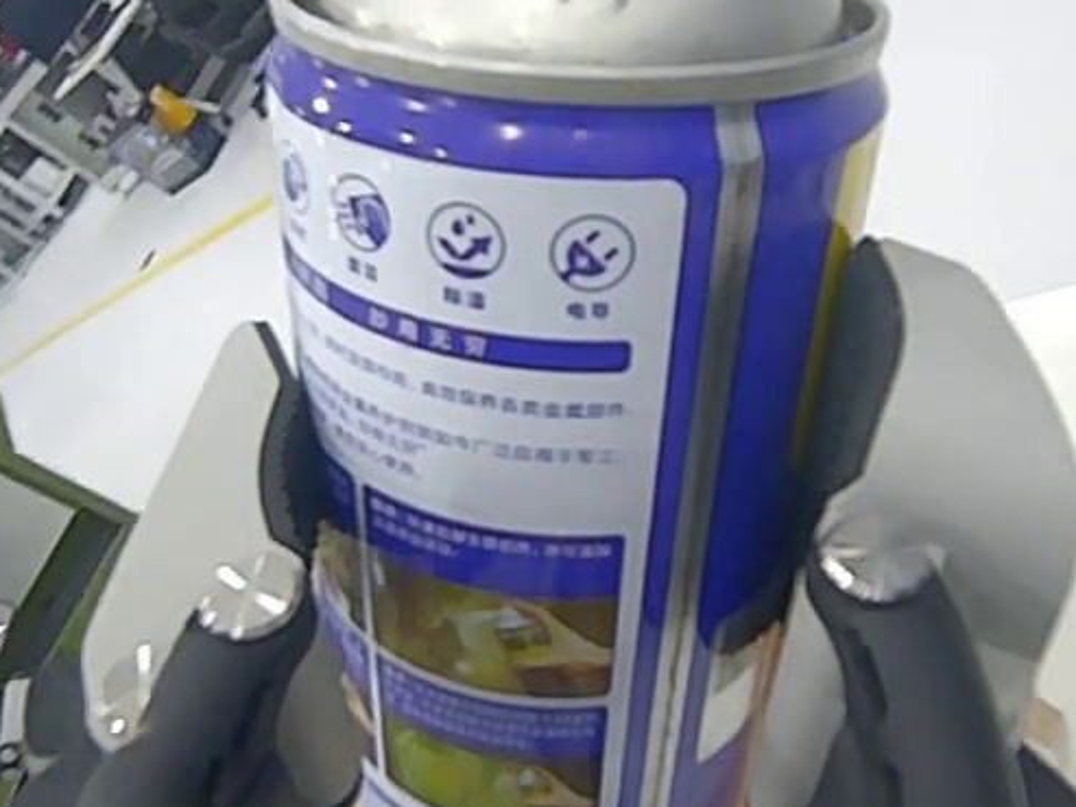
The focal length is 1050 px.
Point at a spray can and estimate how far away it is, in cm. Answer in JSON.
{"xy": [579, 107], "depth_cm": 8.6}
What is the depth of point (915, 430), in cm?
8.7
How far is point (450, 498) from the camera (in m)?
0.10
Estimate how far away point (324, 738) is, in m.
0.09
